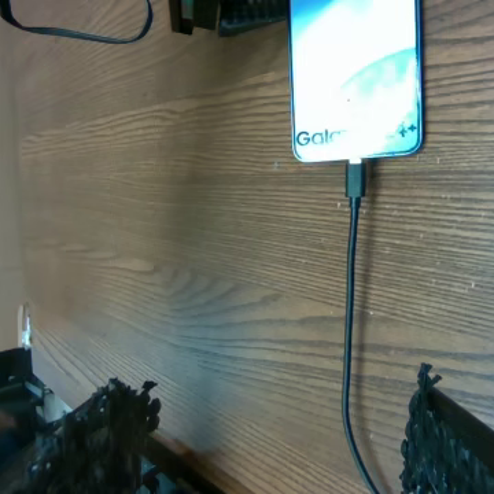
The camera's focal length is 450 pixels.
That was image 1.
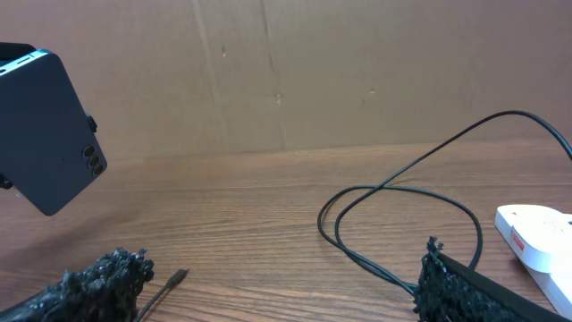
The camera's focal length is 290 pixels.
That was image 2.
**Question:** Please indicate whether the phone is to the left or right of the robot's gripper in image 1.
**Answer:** Right

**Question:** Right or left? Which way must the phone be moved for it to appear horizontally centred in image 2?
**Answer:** Right

